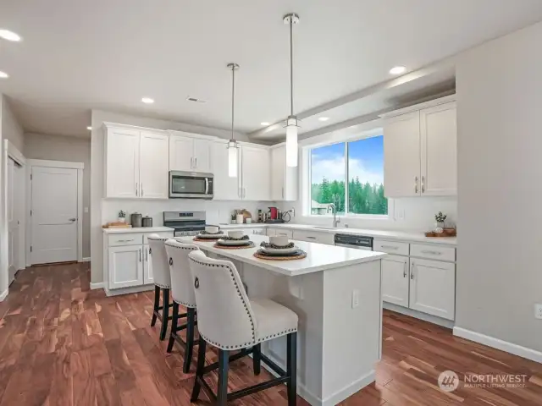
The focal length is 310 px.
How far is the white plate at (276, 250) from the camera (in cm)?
202.5
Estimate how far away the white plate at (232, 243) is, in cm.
252.6
